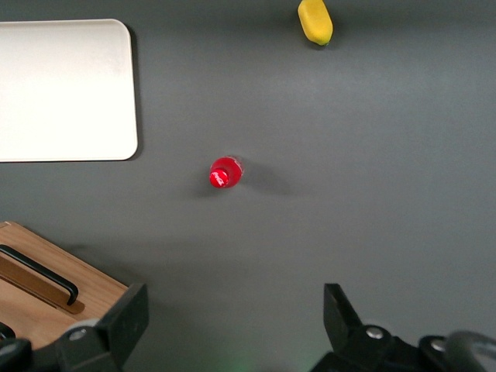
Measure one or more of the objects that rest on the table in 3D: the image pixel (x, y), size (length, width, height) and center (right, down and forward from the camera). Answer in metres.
1. red bottle: [225, 172], [0.050, 0.046, 0.160], [-0.033, -0.030, 0.536] m

